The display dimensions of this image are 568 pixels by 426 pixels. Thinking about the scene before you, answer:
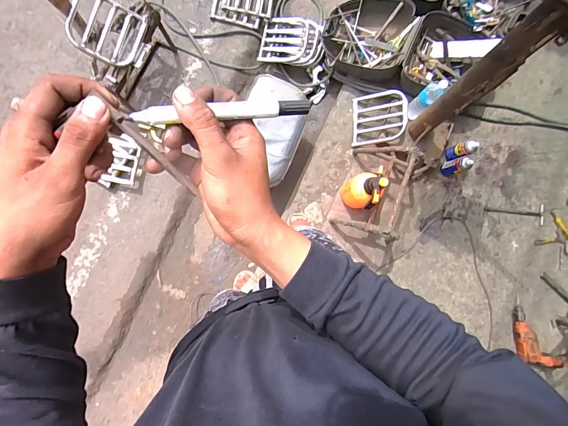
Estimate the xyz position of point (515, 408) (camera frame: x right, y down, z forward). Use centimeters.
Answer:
(16.8, 14.2, 23.7)

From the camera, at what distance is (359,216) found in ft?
4.77

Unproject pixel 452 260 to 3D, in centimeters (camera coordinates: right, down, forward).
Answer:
(77.9, 21.7, 151.0)

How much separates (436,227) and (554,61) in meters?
1.04

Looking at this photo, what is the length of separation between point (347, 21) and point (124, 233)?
1.43 meters

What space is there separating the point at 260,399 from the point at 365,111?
4.905ft

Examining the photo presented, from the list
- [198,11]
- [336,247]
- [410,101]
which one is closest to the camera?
[336,247]

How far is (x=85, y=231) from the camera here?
4.798 feet

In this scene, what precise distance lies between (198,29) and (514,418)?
1.83 meters

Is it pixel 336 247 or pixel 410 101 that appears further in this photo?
pixel 410 101

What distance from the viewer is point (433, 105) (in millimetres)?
1281

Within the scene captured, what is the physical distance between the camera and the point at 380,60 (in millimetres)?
1538

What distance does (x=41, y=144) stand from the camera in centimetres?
23.4

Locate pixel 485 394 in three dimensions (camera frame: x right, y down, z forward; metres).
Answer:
(0.153, 0.138, 0.249)

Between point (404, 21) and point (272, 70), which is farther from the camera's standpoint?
point (272, 70)

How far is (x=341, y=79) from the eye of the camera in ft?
5.28

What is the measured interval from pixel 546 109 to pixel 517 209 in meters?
0.54

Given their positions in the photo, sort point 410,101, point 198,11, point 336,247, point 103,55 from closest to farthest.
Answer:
1. point 336,247
2. point 103,55
3. point 410,101
4. point 198,11

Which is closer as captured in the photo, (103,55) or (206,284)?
(103,55)

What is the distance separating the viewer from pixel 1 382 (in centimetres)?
25.2

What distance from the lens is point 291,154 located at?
4.486 ft

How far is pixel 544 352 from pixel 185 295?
1.64 metres

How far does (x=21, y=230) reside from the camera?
0.22 m
